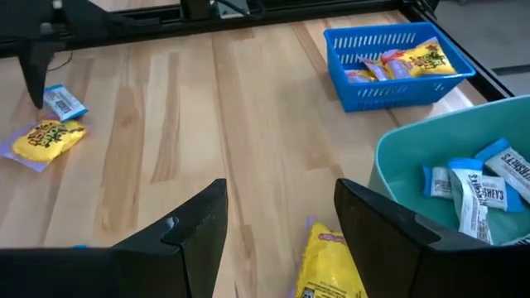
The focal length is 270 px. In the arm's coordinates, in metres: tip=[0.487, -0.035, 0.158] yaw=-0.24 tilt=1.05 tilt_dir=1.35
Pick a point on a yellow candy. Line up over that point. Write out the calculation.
Yellow candy: pixel (54, 136)
Going straight down, the gripper lands at: (283, 286)
Error right in the image ≈ -0.258 m
Error up in the image ≈ 0.152 m
Image right, in the arm's axes = (cos(yaw), sin(yaw)) = (cos(-0.24), sin(-0.24)) = (0.971, -0.238)
Image up, in the arm's axes = (-sin(yaw), cos(yaw)) = (0.238, 0.971)
Move = error right · image right + error up · image up = -0.258 · (0.971, -0.238) + 0.152 · (0.238, 0.971) = (-0.214, 0.209) m
New position = tip + move = (0.487, -0.035) + (-0.214, 0.209) = (0.273, 0.174) m
Distance to move = √((-0.214)² + 0.209²) = 0.299 m
Lined up already (within 0.02 m)? 0.299 ≥ 0.02, so no
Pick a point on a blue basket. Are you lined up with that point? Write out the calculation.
Blue basket: pixel (358, 42)
Going straight down, the gripper lands at: (283, 286)
Error right in the image ≈ 0.117 m
Error up in the image ≈ 0.296 m
Image right, in the arm's axes = (cos(yaw), sin(yaw)) = (cos(-0.24), sin(-0.24)) = (0.971, -0.238)
Image up, in the arm's axes = (-sin(yaw), cos(yaw)) = (0.238, 0.971)
Move = error right · image right + error up · image up = 0.117 · (0.971, -0.238) + 0.296 · (0.238, 0.971) = (0.184, 0.260) m
New position = tip + move = (0.487, -0.035) + (0.184, 0.260) = (0.671, 0.225) m
Distance to move = √(0.184² + 0.260²) = 0.319 m
Lined up (within 0.02 m)? 0.319 ≥ 0.02, so no
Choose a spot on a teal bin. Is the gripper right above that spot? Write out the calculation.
Teal bin: pixel (451, 136)
Going straight down, the gripper lands at: (283, 286)
Error right in the image ≈ 0.167 m
Error up in the image ≈ 0.118 m
Image right, in the arm's axes = (cos(yaw), sin(yaw)) = (cos(-0.24), sin(-0.24)) = (0.971, -0.238)
Image up, in the arm's axes = (-sin(yaw), cos(yaw)) = (0.238, 0.971)
Move = error right · image right + error up · image up = 0.167 · (0.971, -0.238) + 0.118 · (0.238, 0.971) = (0.190, 0.075) m
New position = tip + move = (0.487, -0.035) + (0.190, 0.075) = (0.677, 0.040) m
Distance to move = √(0.190² + 0.075²) = 0.204 m
Lined up (within 0.02 m)? 0.204 ≥ 0.02, so no
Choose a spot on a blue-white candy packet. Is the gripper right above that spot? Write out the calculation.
Blue-white candy packet: pixel (503, 199)
Going straight down, the gripper lands at: (283, 286)
Error right in the image ≈ 0.213 m
Error up in the image ≈ 0.071 m
Image right, in the arm's axes = (cos(yaw), sin(yaw)) = (cos(-0.24), sin(-0.24)) = (0.971, -0.238)
Image up, in the arm's axes = (-sin(yaw), cos(yaw)) = (0.238, 0.971)
Move = error right · image right + error up · image up = 0.213 · (0.971, -0.238) + 0.071 · (0.238, 0.971) = (0.224, 0.018) m
New position = tip + move = (0.487, -0.035) + (0.224, 0.018) = (0.711, -0.017) m
Distance to move = √(0.224² + 0.018²) = 0.225 m
Lined up (within 0.02 m)? 0.225 ≥ 0.02, so no
